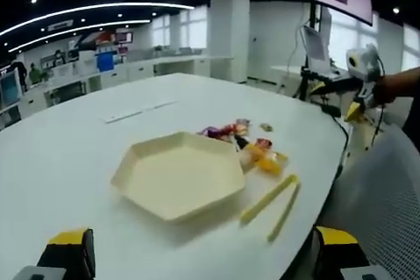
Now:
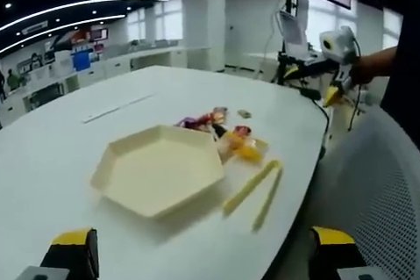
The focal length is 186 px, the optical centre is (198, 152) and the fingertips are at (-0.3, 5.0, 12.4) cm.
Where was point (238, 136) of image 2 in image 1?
[259, 148]
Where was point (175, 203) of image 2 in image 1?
[195, 208]
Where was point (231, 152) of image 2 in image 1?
[253, 163]
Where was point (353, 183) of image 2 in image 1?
[367, 201]
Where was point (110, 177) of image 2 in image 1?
[131, 178]
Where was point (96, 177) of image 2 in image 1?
[116, 177]
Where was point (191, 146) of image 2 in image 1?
[213, 154]
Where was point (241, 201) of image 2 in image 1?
[258, 212]
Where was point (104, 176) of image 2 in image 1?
[125, 177]
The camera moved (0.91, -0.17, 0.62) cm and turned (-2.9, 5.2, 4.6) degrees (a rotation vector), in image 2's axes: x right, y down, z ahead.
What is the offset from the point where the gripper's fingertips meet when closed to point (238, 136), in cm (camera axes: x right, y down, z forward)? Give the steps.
In image 1: (259, 148)
Lens distortion: small
With the camera's turn undone = (259, 148) rotated by (2.9, -5.2, -4.6) degrees = (240, 135)
Parallax in x = 240 - 238 = 2 px, too small to triangulate
Depth by eye: about 34.7 cm
Right of the camera = (x - centre x) * depth / focal length = (238 - 198) * 34.7 / 186 = 7.5 cm
Down from the camera = (y - centre y) * depth / focal length = (136 - 152) * 34.7 / 186 = -3.0 cm
From the fingertips = (right, down, depth) - fingertips = (7.5, -3.0, 34.7) - (-0.3, 5.0, 12.4) = (7.8, -8.0, 22.3) cm
Is that point where the fingertips would close? no
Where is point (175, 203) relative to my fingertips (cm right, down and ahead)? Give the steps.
In image 1: (195, 208)
Lens distortion: small
With the camera's turn undone = (195, 208) rotated by (2.9, -5.2, -4.6) degrees = (182, 199)
Parallax in x = 182 - 175 = 7 px, too small to triangulate
Depth by eye: about 21.7 cm
Right of the camera = (x - centre x) * depth / focal length = (175 - 198) * 21.7 / 186 = -2.7 cm
Down from the camera = (y - centre y) * depth / focal length = (203 - 152) * 21.7 / 186 = 6.0 cm
From the fingertips = (right, down, depth) - fingertips = (-2.7, 6.0, 21.7) - (-0.3, 5.0, 12.4) = (-2.4, 1.0, 9.3) cm
Is that point where the fingertips would close? no
